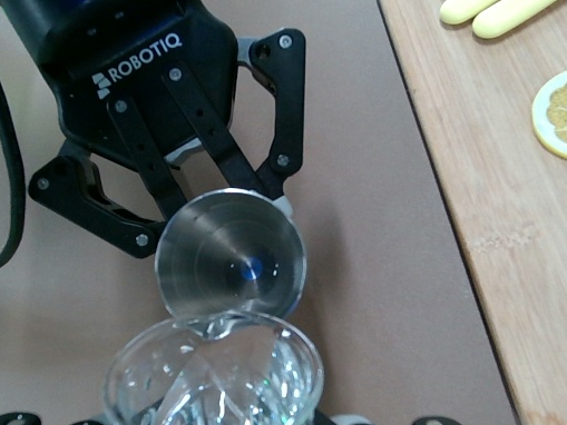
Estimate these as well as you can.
**Question:** the depth at the spot at pixel column 349, row 348 in mm?
**Answer:** It's roughly 249 mm from the lens.

**Question:** For this image, determine the depth of the spot at pixel column 94, row 284. Report lengths in mm.
**Answer:** Roughly 344 mm.

**Question:** How far is the spot at pixel column 160, row 288 from me, looking through this camera in mm?
**Answer:** 145 mm, roughly.

**Question:** What is the distance between the spot at pixel column 349, row 348 and the spot at pixel column 94, row 284, measured point to point in mm?
**Answer:** Looks like 217 mm.

